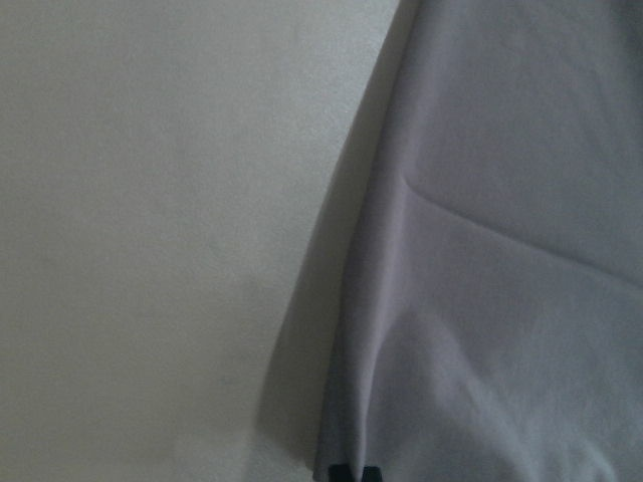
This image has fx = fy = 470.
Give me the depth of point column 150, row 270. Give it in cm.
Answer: I'd estimate 14.7 cm.
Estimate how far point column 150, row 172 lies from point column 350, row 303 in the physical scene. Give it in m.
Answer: Around 0.084 m, point to point.
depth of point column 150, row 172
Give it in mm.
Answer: Around 147 mm.
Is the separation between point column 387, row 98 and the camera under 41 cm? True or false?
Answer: True
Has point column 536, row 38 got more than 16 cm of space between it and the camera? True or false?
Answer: True
